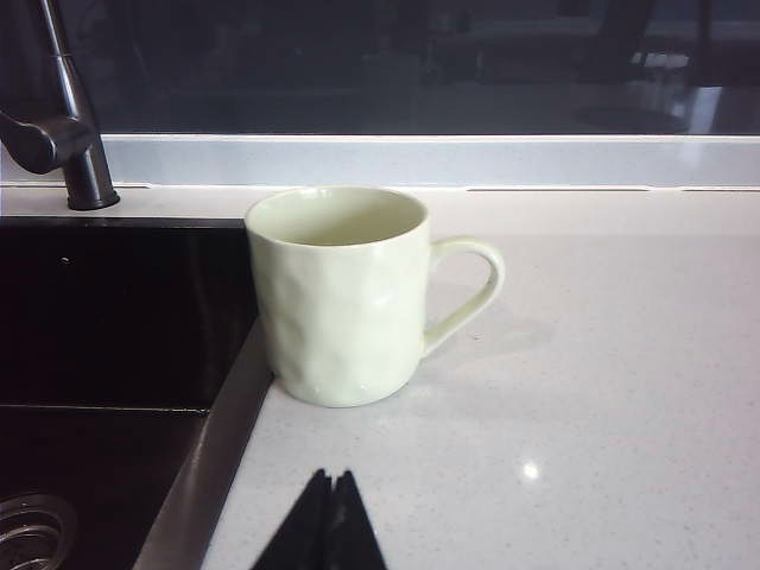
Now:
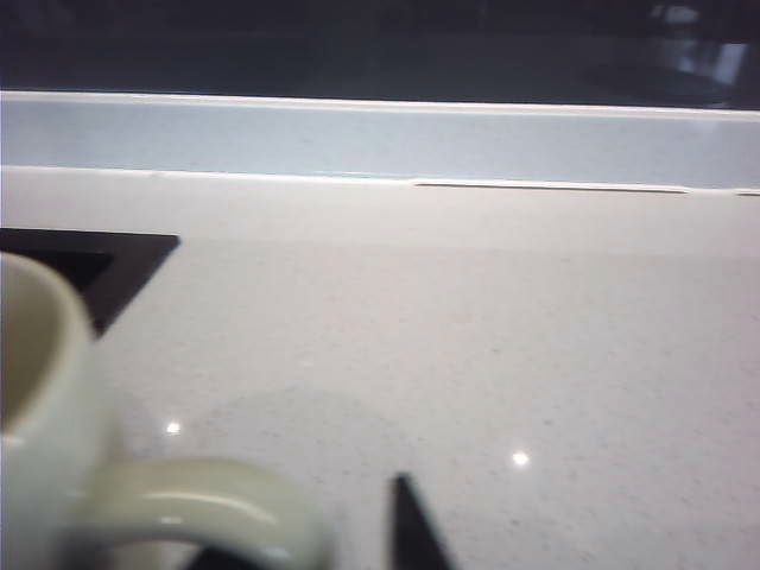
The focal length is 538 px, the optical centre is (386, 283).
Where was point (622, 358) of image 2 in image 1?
[607, 269]
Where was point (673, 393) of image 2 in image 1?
[635, 281]
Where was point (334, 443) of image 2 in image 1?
[460, 302]
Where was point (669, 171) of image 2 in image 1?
[637, 176]
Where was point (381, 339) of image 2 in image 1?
[471, 264]
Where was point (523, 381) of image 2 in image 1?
[553, 279]
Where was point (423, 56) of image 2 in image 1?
[471, 106]
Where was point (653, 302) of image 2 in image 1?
[626, 246]
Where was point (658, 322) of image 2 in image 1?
[628, 254]
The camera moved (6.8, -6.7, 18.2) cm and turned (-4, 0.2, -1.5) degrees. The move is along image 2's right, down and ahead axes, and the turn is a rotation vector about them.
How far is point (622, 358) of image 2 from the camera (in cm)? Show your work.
In image 1: (607, 269)
Lens distortion: small
With the camera's turn undone = (607, 269) rotated by (4, -0.2, 1.5) degrees = (606, 237)
Disparity in y = 237 - 358 = -121 px
Pixels from centre = 237 - 283 = -46 px
Depth = (focal length · move down - pixels from centre · move ahead) / disparity = (538 · (-6.7) - (-46) · 18.2) / (-121) = (-3604.6 - (-837.2)) / (-121) = -2767.4 / (-121) = 22.9 cm
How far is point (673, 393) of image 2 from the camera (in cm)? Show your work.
In image 1: (635, 281)
Lens distortion: small
With the camera's turn undone = (635, 281) rotated by (4, -0.2, 1.5) degrees = (634, 250)
Disparity in y = 250 - 393 = -143 px
Pixels from centre = 250 - 283 = -33 px
Depth = (focal length · move down - pixels from centre · move ahead) / disparity = (538 · (-6.7) - (-33) · 18.2) / (-143) = (-3604.6 - (-600.6)) / (-143) = -3004 / (-143) = 21.0 cm
